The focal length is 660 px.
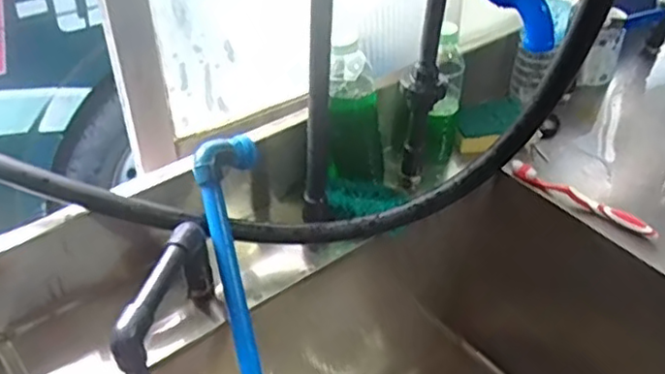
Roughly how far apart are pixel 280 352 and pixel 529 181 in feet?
1.740

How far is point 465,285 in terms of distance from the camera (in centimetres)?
97.3

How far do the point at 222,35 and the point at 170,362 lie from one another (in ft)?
1.242

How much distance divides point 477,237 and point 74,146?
0.936m

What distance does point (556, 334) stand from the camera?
91.9 cm

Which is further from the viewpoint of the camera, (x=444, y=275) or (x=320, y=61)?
(x=444, y=275)

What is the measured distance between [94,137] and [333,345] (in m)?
0.726

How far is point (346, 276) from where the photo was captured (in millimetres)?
1089

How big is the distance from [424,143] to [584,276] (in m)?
0.262

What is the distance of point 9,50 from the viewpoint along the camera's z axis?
1.202 m

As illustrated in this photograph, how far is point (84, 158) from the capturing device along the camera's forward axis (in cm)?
145.8

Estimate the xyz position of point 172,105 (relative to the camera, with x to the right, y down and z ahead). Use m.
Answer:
(-0.193, -0.099, 0.797)

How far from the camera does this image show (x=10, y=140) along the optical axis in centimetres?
126.2

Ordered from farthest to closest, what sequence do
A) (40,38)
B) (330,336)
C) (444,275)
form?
(40,38), (330,336), (444,275)

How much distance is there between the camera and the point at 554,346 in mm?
936

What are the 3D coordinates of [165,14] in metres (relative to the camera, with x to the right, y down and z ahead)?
(-0.184, -0.190, 0.728)

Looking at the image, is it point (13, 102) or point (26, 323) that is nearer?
point (26, 323)

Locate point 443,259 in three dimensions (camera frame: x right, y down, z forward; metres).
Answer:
(0.161, 0.105, 0.955)

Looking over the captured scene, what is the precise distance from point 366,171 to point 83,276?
0.328 m

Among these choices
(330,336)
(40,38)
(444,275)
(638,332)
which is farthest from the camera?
(40,38)

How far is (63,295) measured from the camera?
648 mm

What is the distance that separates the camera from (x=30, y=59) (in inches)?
48.55

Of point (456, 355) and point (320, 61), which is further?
point (456, 355)
